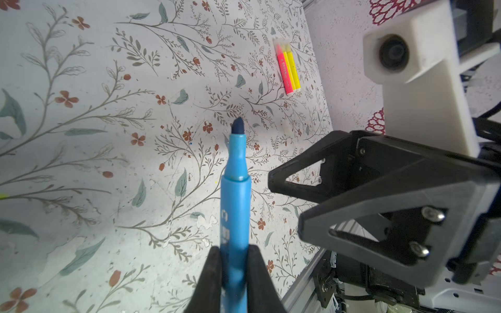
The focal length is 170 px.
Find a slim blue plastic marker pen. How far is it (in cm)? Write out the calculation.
Position in the image: (235, 180)
Edges: (221, 214), (249, 215)
Size in the image = √((249 − 221)² + (215 − 214)²) = 28 px
Actual size ≈ 1.4 cm
Distance from the camera = focal length × actual size / size in the image = 170 × 1.4 / 28 = 8.5 cm
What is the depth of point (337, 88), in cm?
65.2
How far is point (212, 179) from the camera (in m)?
0.24
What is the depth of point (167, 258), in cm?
18.4
